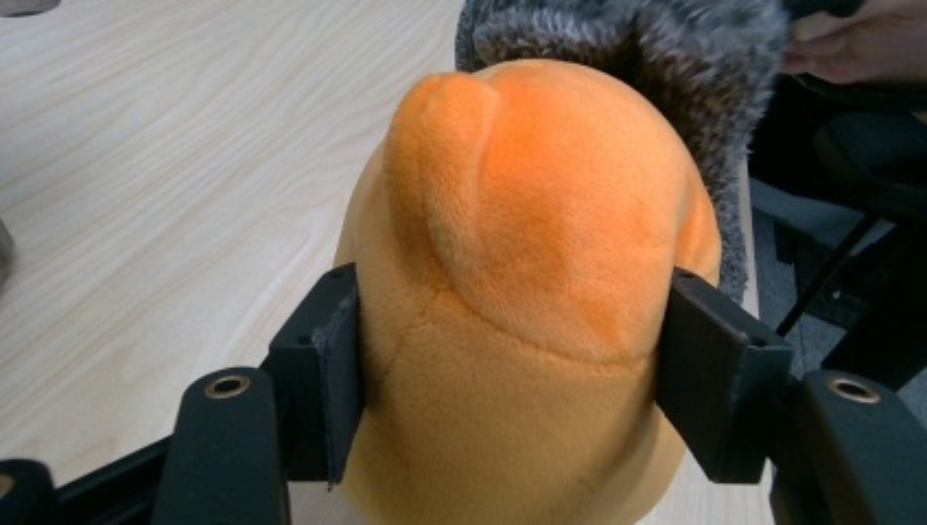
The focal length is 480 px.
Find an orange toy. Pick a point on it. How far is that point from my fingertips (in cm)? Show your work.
Where the fingertips would meet: pixel (503, 294), depth: about 11.4 cm
Orange toy: pixel (525, 285), depth: about 7.4 cm
Forward = object depth - fingertip depth = 7.4 - 11.4 = -4.0 cm
Right of the fingertips: about 0.0 cm
Down from the fingertips: about -0.4 cm
Distance = sqrt(forward^2 + right^2 + down^2) = sqrt((-4.0)^2 + 0.0^2 + (-0.4)^2) = 4.0 cm
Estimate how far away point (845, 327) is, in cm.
117.3
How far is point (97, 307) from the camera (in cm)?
19.3
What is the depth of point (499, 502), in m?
0.079
